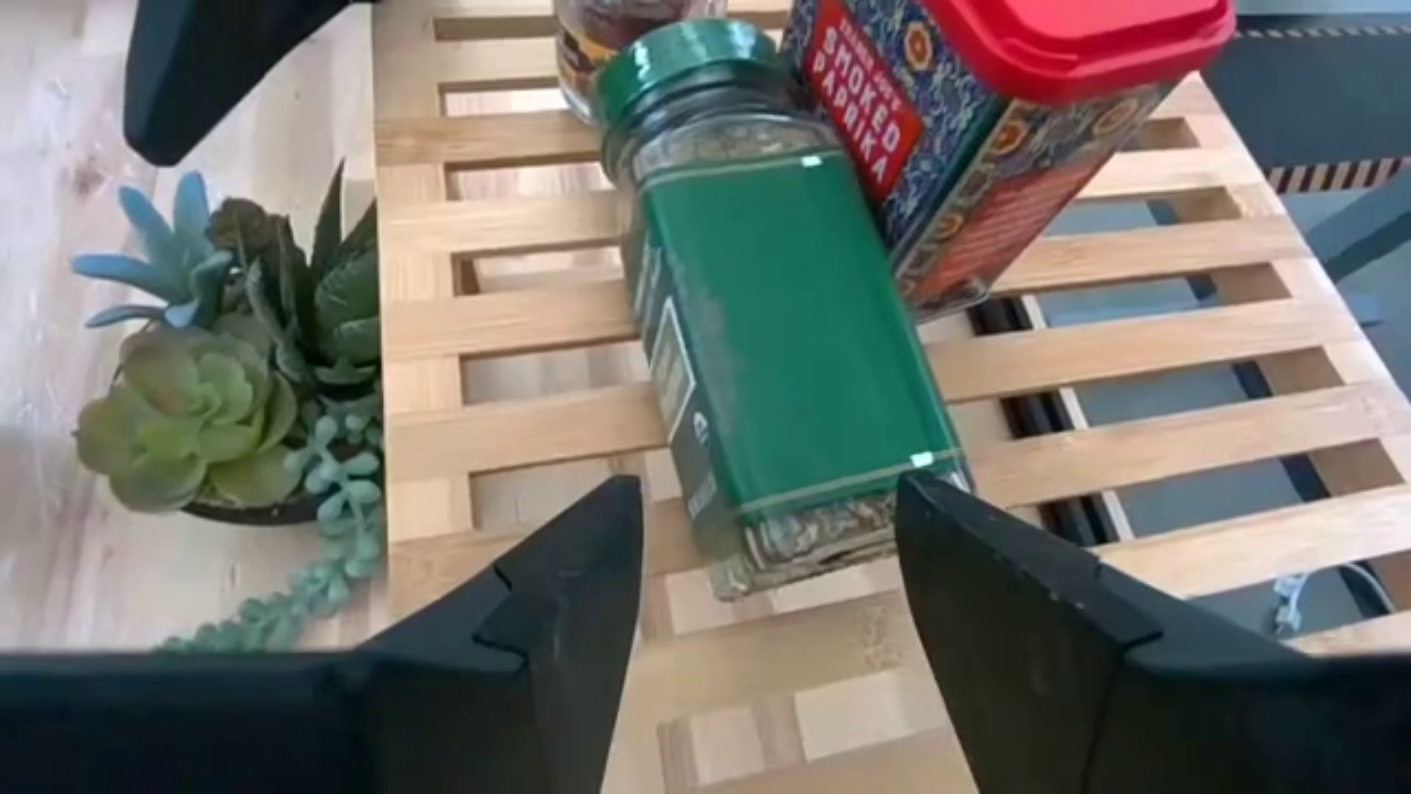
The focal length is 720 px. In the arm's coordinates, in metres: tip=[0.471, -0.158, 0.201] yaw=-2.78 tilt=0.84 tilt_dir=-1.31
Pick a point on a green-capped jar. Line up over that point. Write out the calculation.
Green-capped jar: pixel (770, 331)
Where the gripper would land: (771, 514)
Error right in the picture ≈ -0.001 m
Error up in the picture ≈ 0.029 m
Picture right, in the arm's axes = (cos(yaw), sin(yaw)) = (cos(-2.78), sin(-2.78)) = (-0.935, -0.354)
Picture up, in the arm's axes = (-sin(yaw), cos(yaw)) = (0.354, -0.935)
Move = error right · picture right + error up · picture up = -0.001 · (-0.935, -0.354) + 0.029 · (0.354, -0.935) = (0.011, -0.027) m
Goal = tip + move = (0.471, -0.158) + (0.011, -0.027) = (0.482, -0.185) m
Distance to move = √(0.011² + (-0.027)²) = 0.029 m
Lined up to begin with (within 0.02 m)? 0.029 ≥ 0.02, so no
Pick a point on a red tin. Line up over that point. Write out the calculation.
Red tin: pixel (995, 133)
Where the gripper would land: (771, 514)
Error right in the picture ≈ 0.030 m
Error up in the picture ≈ 0.050 m
Picture right, in the arm's axes = (cos(yaw), sin(yaw)) = (cos(-2.78), sin(-2.78)) = (-0.935, -0.354)
Picture up, in the arm's axes = (-sin(yaw), cos(yaw)) = (0.354, -0.935)
Move = error right · picture right + error up · picture up = 0.030 · (-0.935, -0.354) + 0.050 · (0.354, -0.935) = (-0.010, -0.057) m
Goal = tip + move = (0.471, -0.158) + (-0.010, -0.057) = (0.461, -0.215) m
Distance to move = √((-0.010)² + (-0.057)²) = 0.058 m
Lined up to begin with (within 0.02 m)? 0.058 ≥ 0.02, so no
